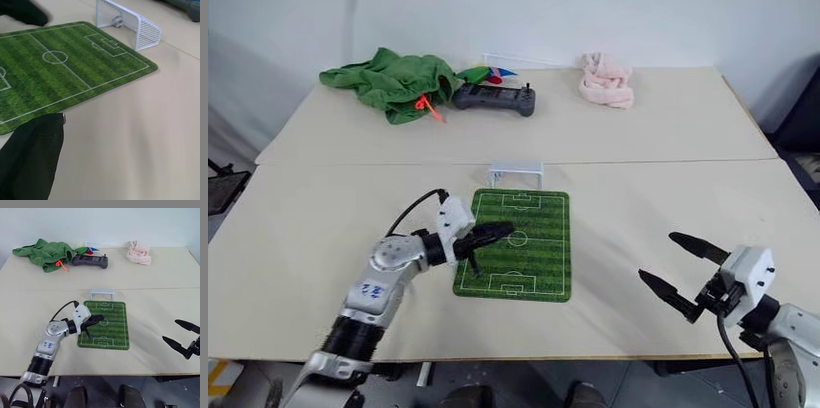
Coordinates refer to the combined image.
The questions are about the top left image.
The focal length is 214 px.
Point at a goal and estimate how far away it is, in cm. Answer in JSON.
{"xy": [131, 27], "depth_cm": 40.2}
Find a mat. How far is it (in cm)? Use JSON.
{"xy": [41, 69], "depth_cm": 26.5}
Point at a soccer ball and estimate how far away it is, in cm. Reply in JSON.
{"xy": [117, 21], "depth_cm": 40.9}
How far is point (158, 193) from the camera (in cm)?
16.6
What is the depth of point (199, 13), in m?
0.492
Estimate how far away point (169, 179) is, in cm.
17.7
